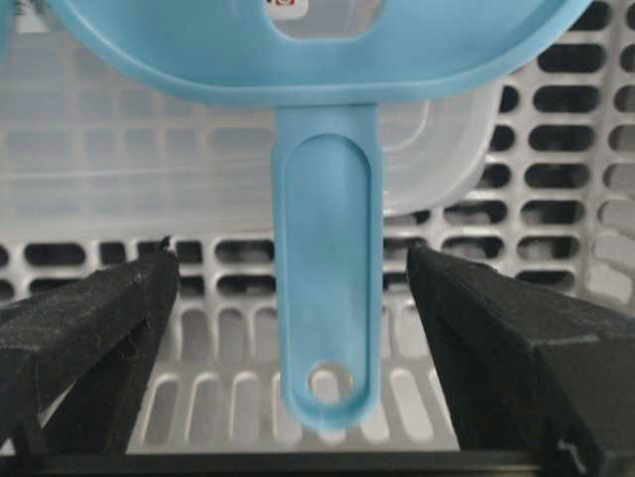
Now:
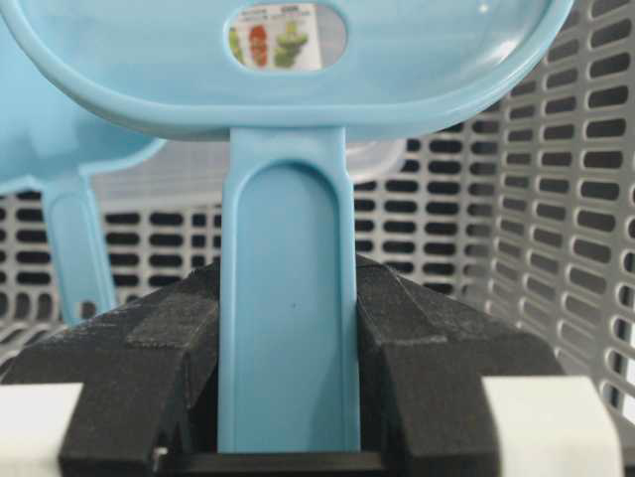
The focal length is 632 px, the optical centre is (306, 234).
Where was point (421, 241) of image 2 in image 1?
[516, 203]
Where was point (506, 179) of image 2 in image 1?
out of view
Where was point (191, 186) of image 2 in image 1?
[16, 158]
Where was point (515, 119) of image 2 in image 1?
out of view
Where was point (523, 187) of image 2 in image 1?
out of view
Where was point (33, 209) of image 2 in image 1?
out of view
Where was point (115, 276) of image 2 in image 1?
out of view
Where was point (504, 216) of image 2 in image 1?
out of view
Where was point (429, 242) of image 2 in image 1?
[530, 202]
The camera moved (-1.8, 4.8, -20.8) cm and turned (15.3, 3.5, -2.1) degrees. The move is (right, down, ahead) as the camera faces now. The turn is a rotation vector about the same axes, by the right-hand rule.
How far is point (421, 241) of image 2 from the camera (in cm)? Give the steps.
Same point in image 1: (516, 203)
Lens distortion: small
Without the rotation = (516, 203) rotated by (-15.3, -3.5, 2.1) degrees = (476, 380)
Parallax in y = 380 - 241 = 139 px
Pixels from centre = 380 - 234 = 146 px
Depth = (focal length * move down - pixels from centre * move ahead) / parallax = (632 * 4.8 - 146 * (-20.8)) / 139 = (3033.6 - (-3036.8)) / 139 = 6070.4 / 139 = 43.7 cm
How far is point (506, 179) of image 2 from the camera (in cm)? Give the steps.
Same point in image 1: out of view, so can't triangulate
Depth ~ 41.4 cm
